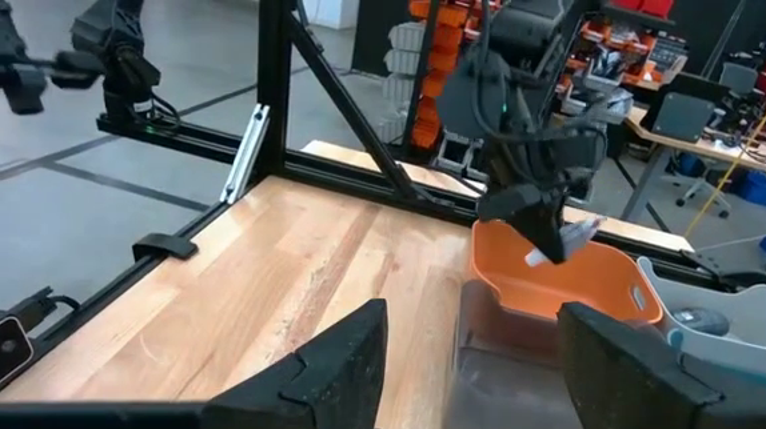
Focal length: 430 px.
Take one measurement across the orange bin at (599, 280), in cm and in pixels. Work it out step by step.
Actual span ≈ 21.6 cm
Opposite edges: (471, 265), (661, 307)
Span in pixels = √((661 − 471)² + (307 − 265)²) = 195 px
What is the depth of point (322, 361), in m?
0.07
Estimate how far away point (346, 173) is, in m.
0.69
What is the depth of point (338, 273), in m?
0.51
